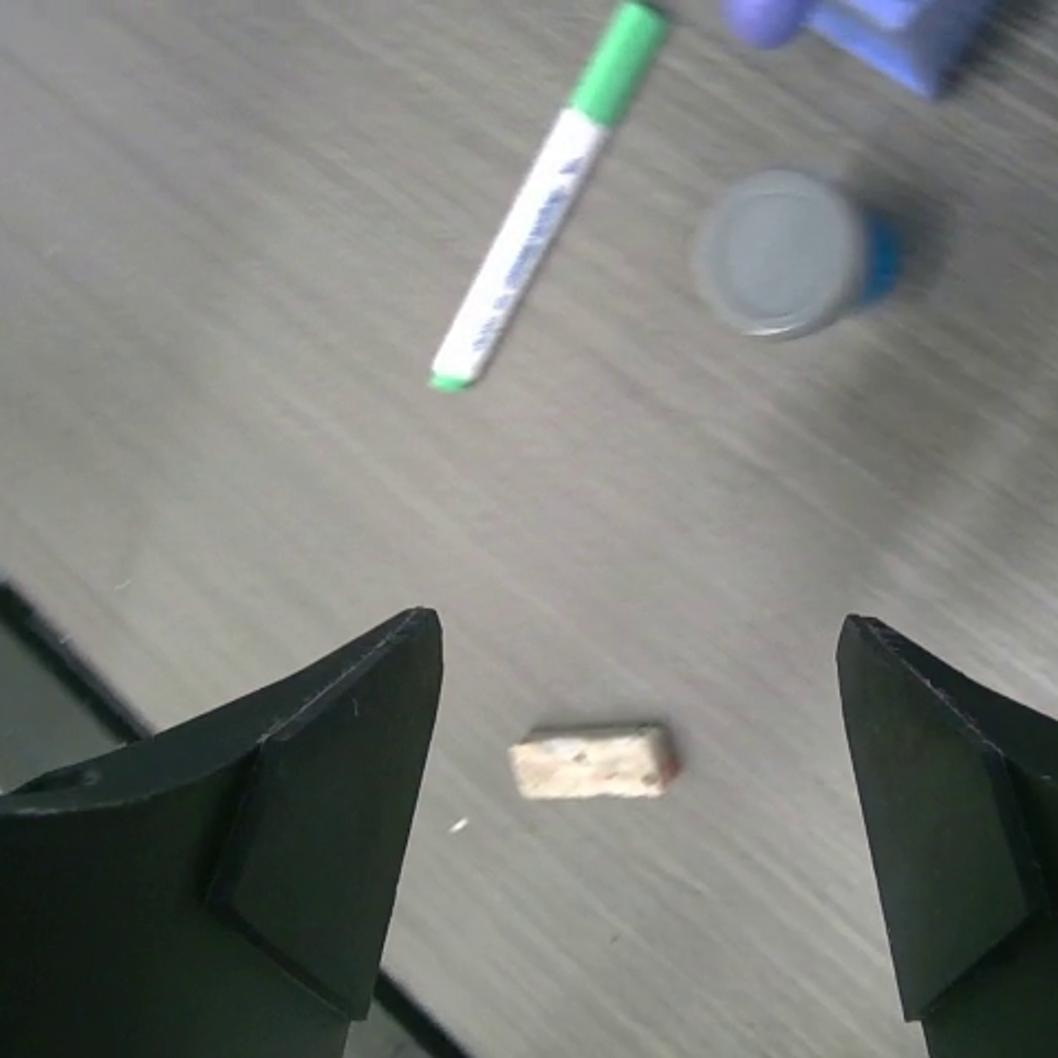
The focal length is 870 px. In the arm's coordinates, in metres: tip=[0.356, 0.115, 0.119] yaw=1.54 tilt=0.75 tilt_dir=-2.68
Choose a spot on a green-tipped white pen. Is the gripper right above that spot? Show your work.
Green-tipped white pen: at (631, 42)
Going straight down, the gripper lands at: (793, 513)
Offset right in the image ≈ -0.045 m
Offset up in the image ≈ 0.123 m
Image right, in the arm's axes = (cos(yaw), sin(yaw)) = (cos(1.54), sin(1.54)) = (0.031, 1.000)
Image up, in the arm's axes = (-sin(yaw), cos(yaw)) = (-1.000, 0.031)
Move = offset right × image right + offset up × image up = -0.045 × (0.031, 1.000) + 0.123 × (-1.000, 0.031) = (-0.124, -0.041) m
Target = tip + move = (0.356, 0.115) + (-0.124, -0.041) = (0.232, 0.074) m
Length of the move = √((-0.124)² + (-0.041)²) = 0.131 m
Lined up (within 0.02 m)? 0.131 ≥ 0.02, so no
